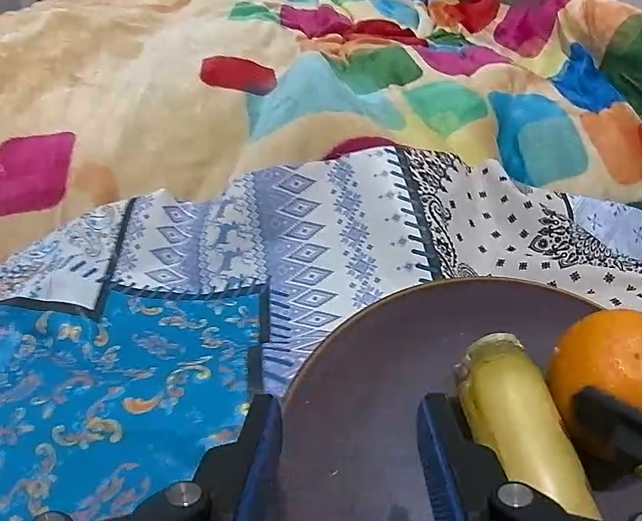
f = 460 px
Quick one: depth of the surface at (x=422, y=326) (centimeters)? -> 19.7
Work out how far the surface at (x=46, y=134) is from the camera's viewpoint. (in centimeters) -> 37.4
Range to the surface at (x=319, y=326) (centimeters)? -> 29.0
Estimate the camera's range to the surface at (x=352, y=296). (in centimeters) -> 30.2
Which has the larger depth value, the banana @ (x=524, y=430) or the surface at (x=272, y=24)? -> surface at (x=272, y=24)
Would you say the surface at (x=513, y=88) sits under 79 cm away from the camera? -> Yes
